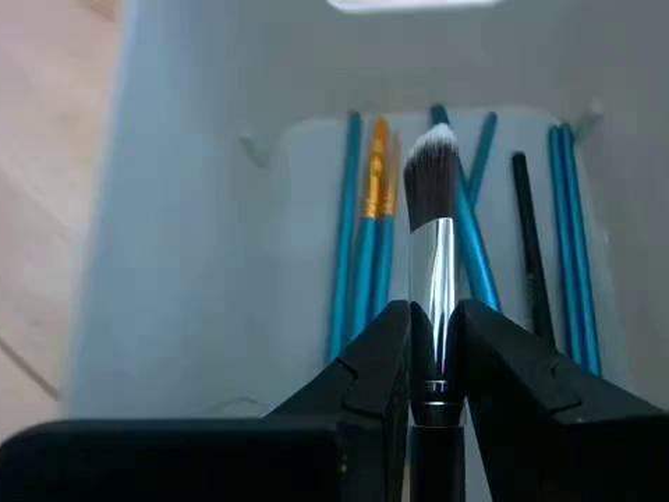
Input: Estimate the distance between the fingertips and the white bin at [250, 71]. Report lengths in centimeters. No need to be exact.
Output: 11
Input: For alignment with the brush handle at [354, 123], is a left correction of the hand required? (yes/no)
Output: Yes
Input: How big is the gap between the gripper tips and the silver ferrule at [432, 244], in centimeters? No need to be exact.
Output: 2
Input: Still short of the brush handle at [354, 123] after the jaws advance 16 cm straight ahead? (yes/no)
Output: No
